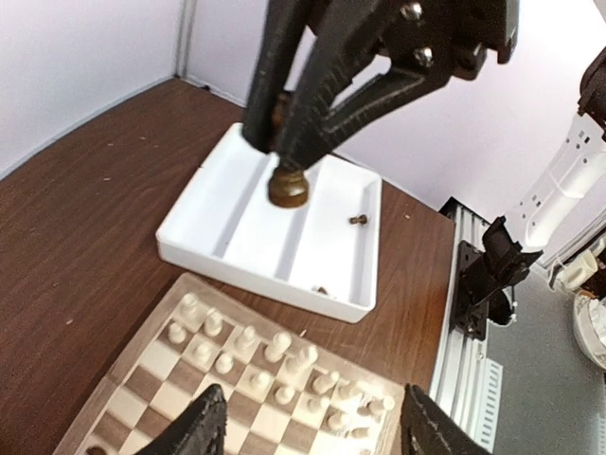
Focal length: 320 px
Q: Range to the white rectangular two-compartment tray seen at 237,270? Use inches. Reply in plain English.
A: The white rectangular two-compartment tray seen at 237,270 lies at roughly 13.6 inches from the camera.
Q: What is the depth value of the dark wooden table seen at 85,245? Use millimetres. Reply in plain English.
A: From the viewpoint of this photo, the dark wooden table seen at 85,245 is 334 millimetres away.
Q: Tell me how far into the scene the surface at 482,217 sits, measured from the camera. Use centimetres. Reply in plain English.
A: The camera is separated from the surface at 482,217 by 64.7 centimetres.
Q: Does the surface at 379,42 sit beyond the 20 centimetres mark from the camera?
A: No
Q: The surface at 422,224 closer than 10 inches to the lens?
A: No
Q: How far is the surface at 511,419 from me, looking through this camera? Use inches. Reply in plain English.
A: In camera coordinates, the surface at 511,419 has a depth of 14.0 inches.
